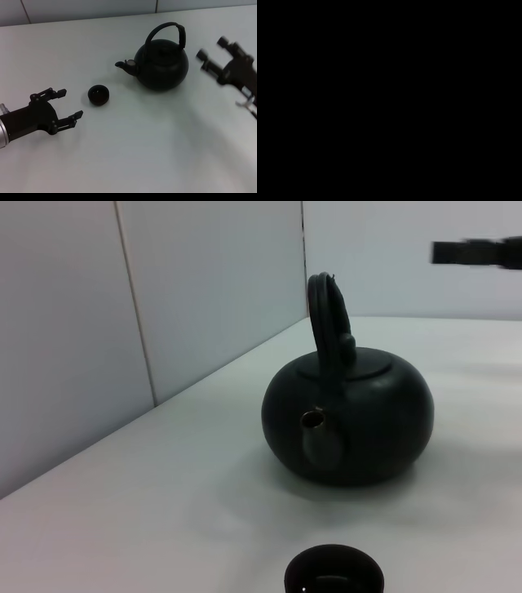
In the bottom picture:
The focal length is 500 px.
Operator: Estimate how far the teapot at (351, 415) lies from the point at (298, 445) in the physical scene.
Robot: 4.5 centimeters
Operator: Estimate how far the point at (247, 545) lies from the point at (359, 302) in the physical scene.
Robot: 57.6 centimeters
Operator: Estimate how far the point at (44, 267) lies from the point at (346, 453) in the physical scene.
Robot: 30.2 centimeters
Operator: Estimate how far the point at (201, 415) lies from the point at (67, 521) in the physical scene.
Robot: 19.0 centimeters
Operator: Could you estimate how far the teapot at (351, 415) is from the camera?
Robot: 33.9 centimeters
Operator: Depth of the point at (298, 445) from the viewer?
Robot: 35.9 centimeters
